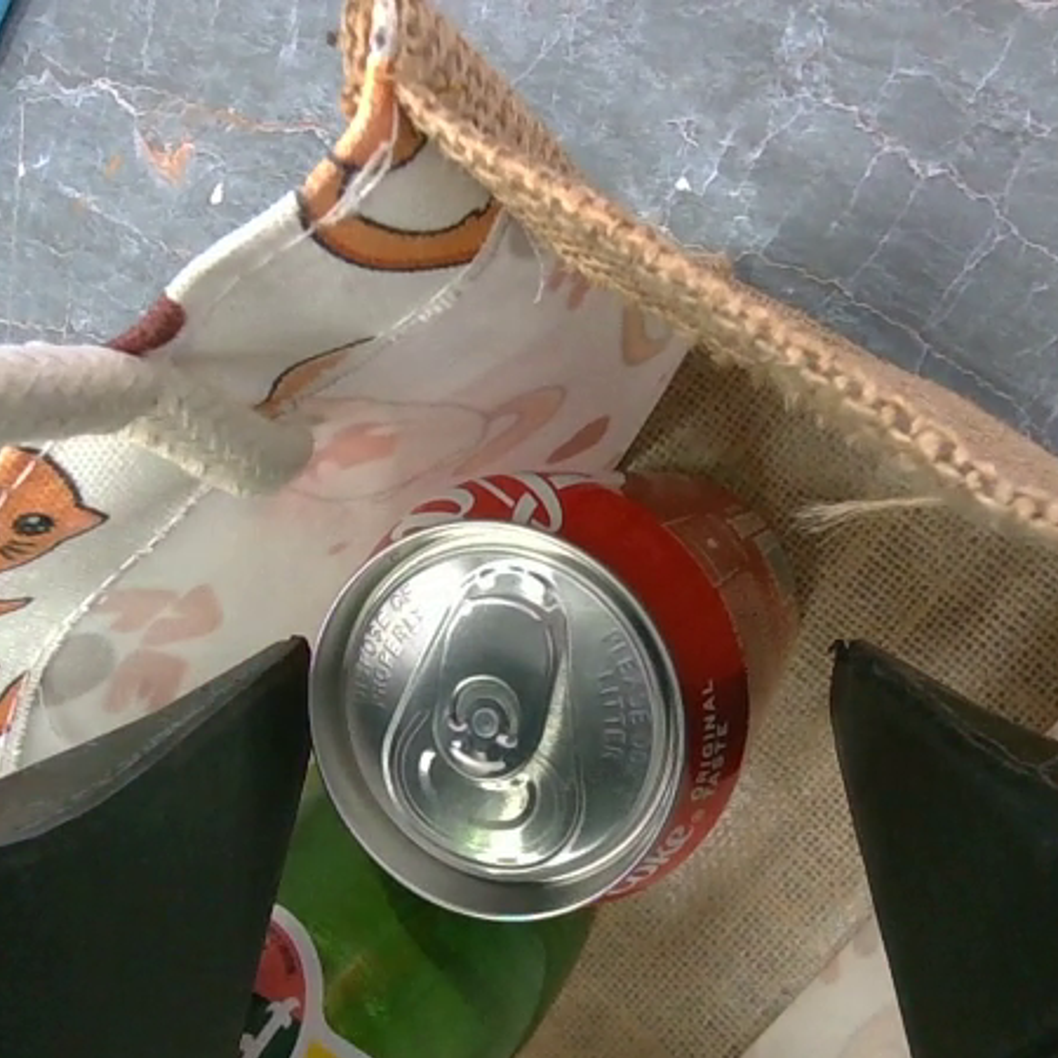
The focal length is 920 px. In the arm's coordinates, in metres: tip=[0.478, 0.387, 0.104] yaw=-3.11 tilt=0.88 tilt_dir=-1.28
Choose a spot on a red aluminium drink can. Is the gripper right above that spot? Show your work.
Red aluminium drink can: pixel (534, 718)
Going straight down, the gripper lands at: (569, 670)
Offset right in the image: about 0.005 m (measured in the arm's xy plane; from this camera angle, the point appears left of the landing spot)
Offset up in the image: about 0.000 m
Image right, in the arm's axes = (cos(yaw), sin(yaw)) = (cos(-3.11), sin(-3.11)) = (-1.000, -0.032)
Image up, in the arm's axes = (-sin(yaw), cos(yaw)) = (0.032, -1.000)
Move = offset right * image right + offset up * image up = 0.005 * (-1.000, -0.032) + 0.000 * (0.032, -1.000) = (-0.005, 0.000) m
Target = tip + move = (0.478, 0.387) + (-0.005, 0.000) = (0.473, 0.387) m
Distance to move = sqrt((-0.005)^2 + 0.000^2) = 0.005 m
Lined up (within 0.02 m)? 0.005 < 0.02, so yes
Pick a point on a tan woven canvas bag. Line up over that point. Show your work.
Tan woven canvas bag: pixel (960, 471)
Going straight down, the gripper lands at: (569, 670)
Offset right in the image: about 0.051 m
Offset up in the image: about 0.028 m
Image right, in the arm's axes = (cos(yaw), sin(yaw)) = (cos(-3.11), sin(-3.11)) = (-1.000, -0.032)
Image up, in the arm's axes = (-sin(yaw), cos(yaw)) = (0.032, -1.000)
Move = offset right * image right + offset up * image up = 0.051 * (-1.000, -0.032) + 0.028 * (0.032, -1.000) = (-0.050, -0.030) m
Target = tip + move = (0.478, 0.387) + (-0.050, -0.030) = (0.428, 0.357) m
Distance to move = sqrt((-0.050)^2 + (-0.030)^2) = 0.058 m
Lined up to begin with (within 0.02 m)? 0.058 >= 0.02, so no
